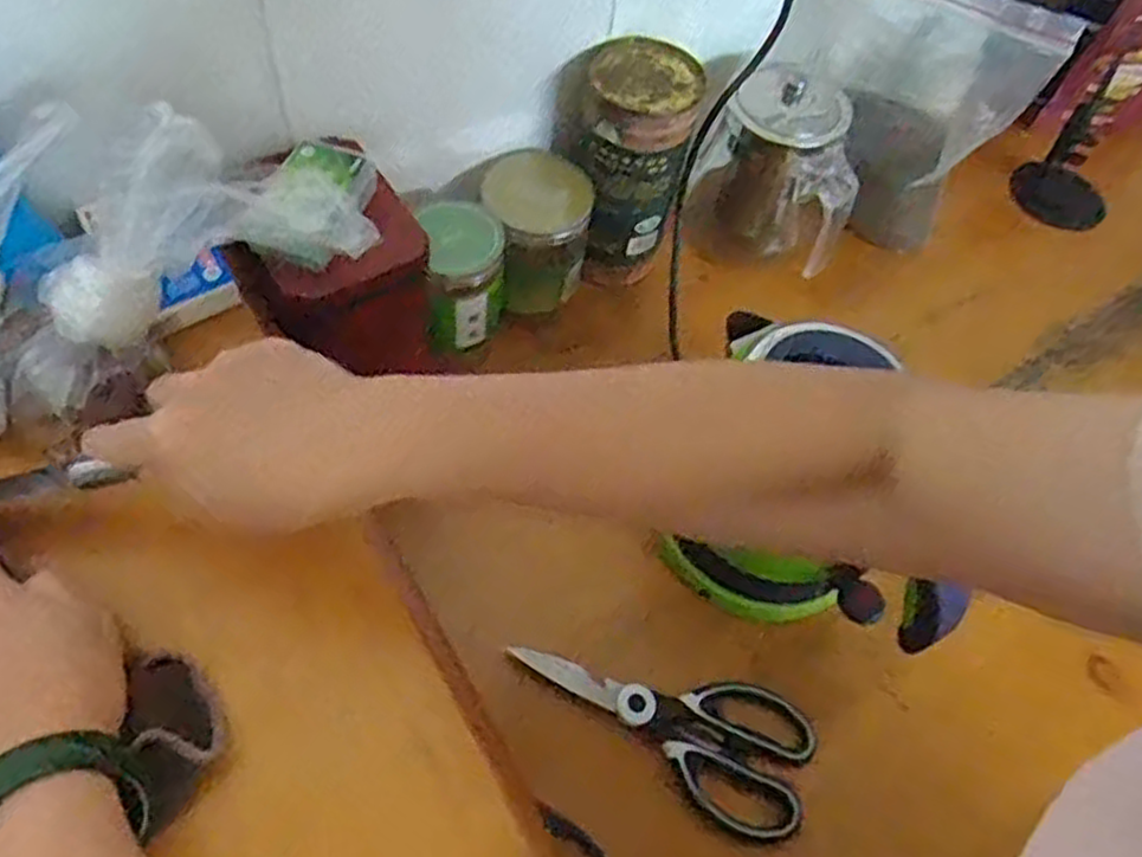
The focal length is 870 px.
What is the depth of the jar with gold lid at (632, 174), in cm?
70.2
